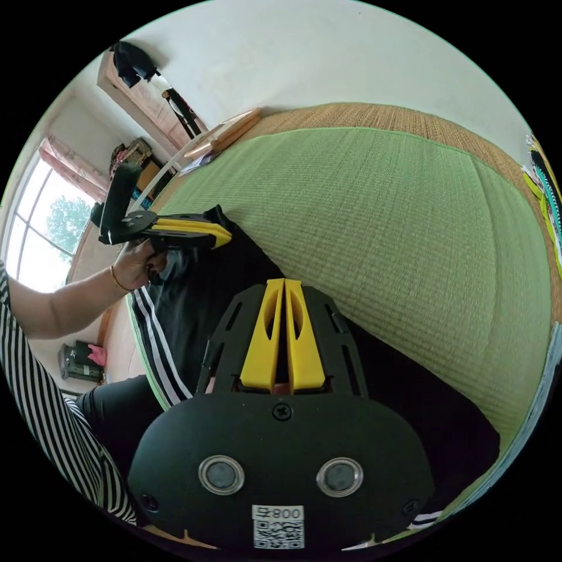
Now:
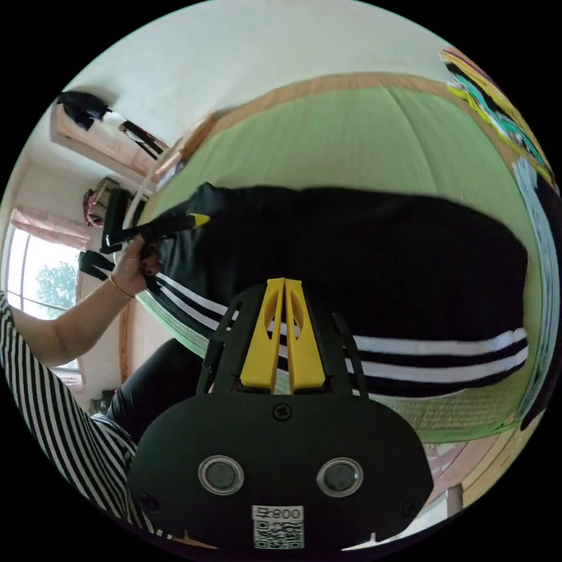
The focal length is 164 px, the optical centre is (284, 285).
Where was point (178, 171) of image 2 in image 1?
[204, 165]
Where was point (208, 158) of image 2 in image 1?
[235, 166]
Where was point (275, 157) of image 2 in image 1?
[308, 219]
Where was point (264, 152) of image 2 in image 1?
[298, 199]
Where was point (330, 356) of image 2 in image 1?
on the gripper
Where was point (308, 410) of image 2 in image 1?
on the gripper
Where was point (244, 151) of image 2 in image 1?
[276, 181]
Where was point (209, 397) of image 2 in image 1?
on the gripper
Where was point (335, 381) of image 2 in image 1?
on the gripper
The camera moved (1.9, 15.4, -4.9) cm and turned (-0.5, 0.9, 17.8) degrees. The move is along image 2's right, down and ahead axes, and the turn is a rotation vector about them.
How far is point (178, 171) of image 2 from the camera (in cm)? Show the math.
Match in image 1: (204, 165)
Lens distortion: too large to triangulate
Depth by eye ≈ 57.5 cm
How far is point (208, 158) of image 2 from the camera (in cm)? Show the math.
Match in image 1: (235, 166)
Lens distortion: too large to triangulate
Depth by eye ≈ 43.6 cm
